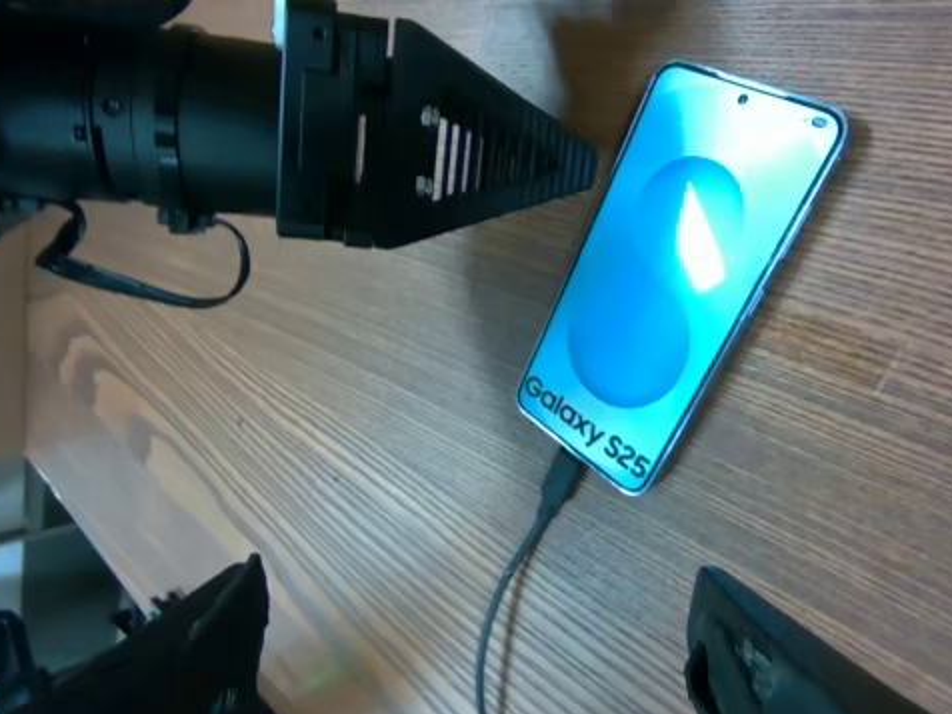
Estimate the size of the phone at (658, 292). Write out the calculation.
Real size ≈ 14.4 cm
Opposite edges: (578, 453), (762, 84)
Size in pixels = √((762 − 578)² + (453 − 84)²) = 412 px
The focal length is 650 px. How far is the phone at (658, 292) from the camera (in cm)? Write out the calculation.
Depth = focal length × real size / size in pixels = 650 × 14.4 / 412 = 22.7 cm
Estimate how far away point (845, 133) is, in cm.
19.0
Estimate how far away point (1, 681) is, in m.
2.014
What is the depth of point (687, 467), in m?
0.239
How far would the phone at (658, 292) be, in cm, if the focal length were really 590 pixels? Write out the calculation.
Depth = focal length × real size / size in pixels = 590 × 14.4 / 412 = 20.6 cm
